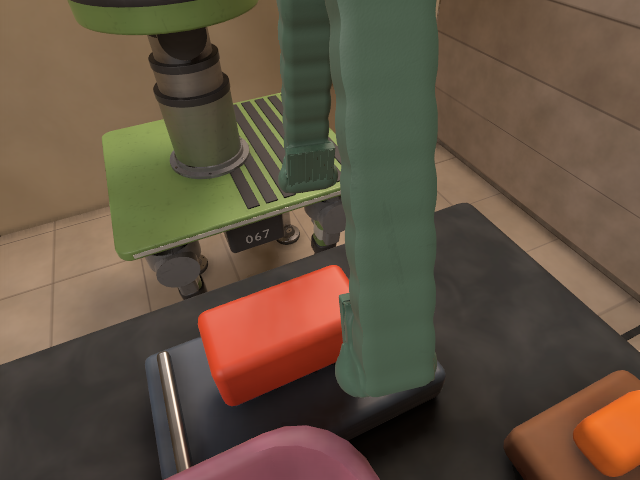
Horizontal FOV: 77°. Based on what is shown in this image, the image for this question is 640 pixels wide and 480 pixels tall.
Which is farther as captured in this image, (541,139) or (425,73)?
(541,139)

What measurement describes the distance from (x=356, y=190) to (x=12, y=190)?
180.7 cm

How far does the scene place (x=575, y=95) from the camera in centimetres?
122.0

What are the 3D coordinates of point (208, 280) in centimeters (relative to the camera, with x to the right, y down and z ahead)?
(-38.8, 14.1, 139.5)

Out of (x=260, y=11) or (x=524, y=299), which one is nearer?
(x=524, y=299)

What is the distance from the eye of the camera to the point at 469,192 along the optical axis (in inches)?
66.53

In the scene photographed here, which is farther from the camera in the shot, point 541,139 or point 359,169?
point 541,139

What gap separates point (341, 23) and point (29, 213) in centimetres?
186.9

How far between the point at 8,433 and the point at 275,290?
0.213 metres

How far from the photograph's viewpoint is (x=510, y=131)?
1.492 m

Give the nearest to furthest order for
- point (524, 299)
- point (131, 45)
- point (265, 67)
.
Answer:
point (524, 299) < point (131, 45) < point (265, 67)

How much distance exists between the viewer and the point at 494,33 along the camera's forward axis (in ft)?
4.658

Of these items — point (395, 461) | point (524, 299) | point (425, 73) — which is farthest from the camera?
point (524, 299)

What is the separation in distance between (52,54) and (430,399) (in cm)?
154.2

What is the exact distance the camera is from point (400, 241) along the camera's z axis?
13.2cm

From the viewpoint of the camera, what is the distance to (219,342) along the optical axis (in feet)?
0.683

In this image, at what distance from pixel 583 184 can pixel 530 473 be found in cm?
132.4

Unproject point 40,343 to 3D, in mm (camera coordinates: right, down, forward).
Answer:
(-864, 320, 1238)

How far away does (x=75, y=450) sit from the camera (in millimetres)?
260

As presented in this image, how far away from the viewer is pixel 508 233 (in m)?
1.511

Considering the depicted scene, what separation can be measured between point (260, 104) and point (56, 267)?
96.9 centimetres

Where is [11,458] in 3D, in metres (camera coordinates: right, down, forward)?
(-0.198, 0.141, 0.258)

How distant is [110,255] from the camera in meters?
1.495
